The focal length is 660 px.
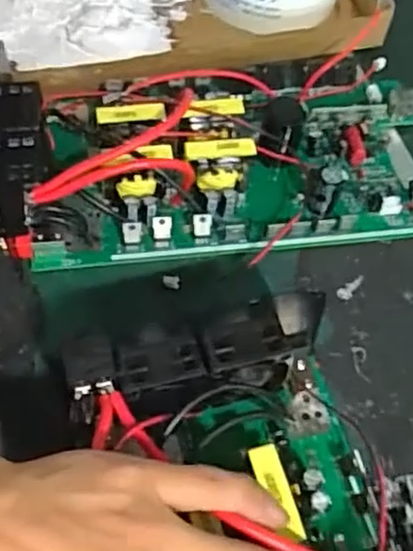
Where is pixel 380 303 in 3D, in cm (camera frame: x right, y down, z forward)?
(9.9, 1.6, 38.4)

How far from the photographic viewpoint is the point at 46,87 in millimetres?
426

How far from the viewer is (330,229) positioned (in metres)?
0.396

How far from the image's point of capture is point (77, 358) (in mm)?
297

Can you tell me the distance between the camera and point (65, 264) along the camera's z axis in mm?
379

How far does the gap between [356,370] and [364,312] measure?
3.8 centimetres

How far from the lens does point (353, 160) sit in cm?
42.1

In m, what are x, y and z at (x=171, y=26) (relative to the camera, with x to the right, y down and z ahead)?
(-0.026, -0.185, 0.485)

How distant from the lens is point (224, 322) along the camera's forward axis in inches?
12.26

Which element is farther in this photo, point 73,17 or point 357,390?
point 73,17

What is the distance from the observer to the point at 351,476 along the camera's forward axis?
32.0 cm

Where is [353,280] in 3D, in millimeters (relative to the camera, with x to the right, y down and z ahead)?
(85, 3, 388)

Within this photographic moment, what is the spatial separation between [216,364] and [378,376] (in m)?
0.105

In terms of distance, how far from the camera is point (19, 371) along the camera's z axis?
354mm

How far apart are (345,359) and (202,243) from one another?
10.5cm

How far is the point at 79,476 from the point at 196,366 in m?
0.079

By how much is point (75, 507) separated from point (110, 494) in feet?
0.043

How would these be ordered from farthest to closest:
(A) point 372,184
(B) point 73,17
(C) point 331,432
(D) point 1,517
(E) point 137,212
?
(B) point 73,17 > (A) point 372,184 > (E) point 137,212 > (C) point 331,432 > (D) point 1,517

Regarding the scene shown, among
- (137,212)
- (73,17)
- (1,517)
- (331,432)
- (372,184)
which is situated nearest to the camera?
(1,517)

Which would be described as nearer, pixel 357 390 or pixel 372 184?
pixel 357 390

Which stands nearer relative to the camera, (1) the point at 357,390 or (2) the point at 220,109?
(1) the point at 357,390

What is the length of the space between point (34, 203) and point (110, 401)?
0.397 feet

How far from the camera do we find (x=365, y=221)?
1.326ft
